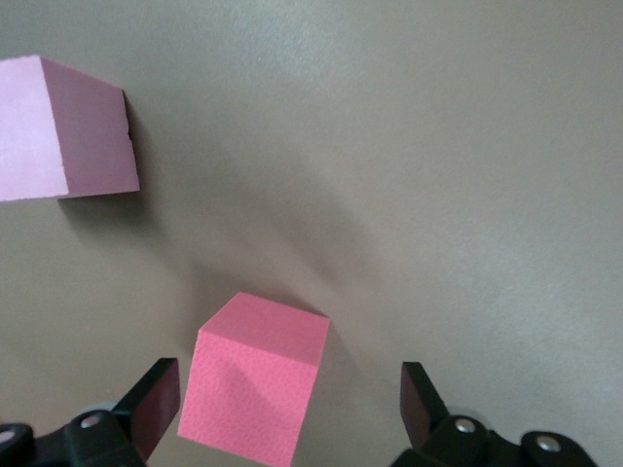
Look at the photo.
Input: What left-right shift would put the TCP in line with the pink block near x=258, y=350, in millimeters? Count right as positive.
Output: -16
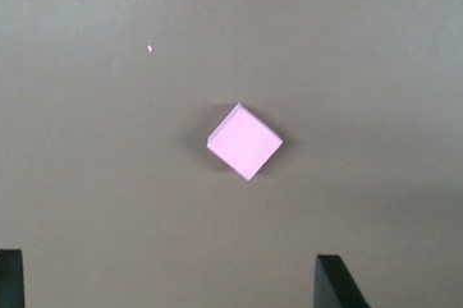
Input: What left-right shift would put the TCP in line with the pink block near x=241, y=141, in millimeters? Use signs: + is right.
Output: +55
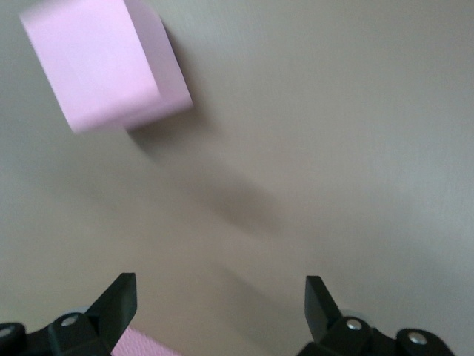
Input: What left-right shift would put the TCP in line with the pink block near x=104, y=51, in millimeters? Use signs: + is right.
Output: -61
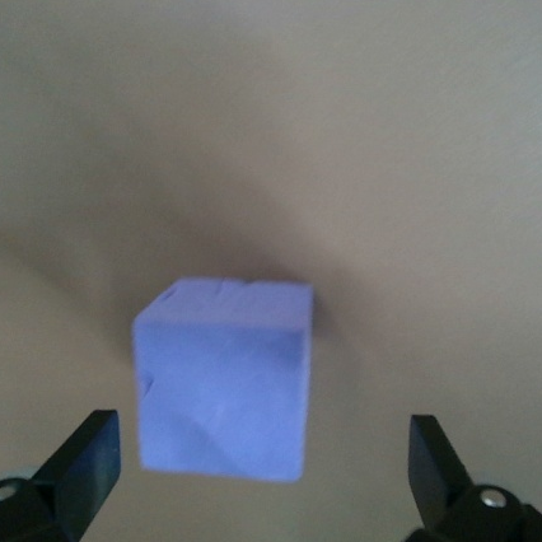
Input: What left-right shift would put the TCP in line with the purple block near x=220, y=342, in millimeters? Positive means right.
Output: -15
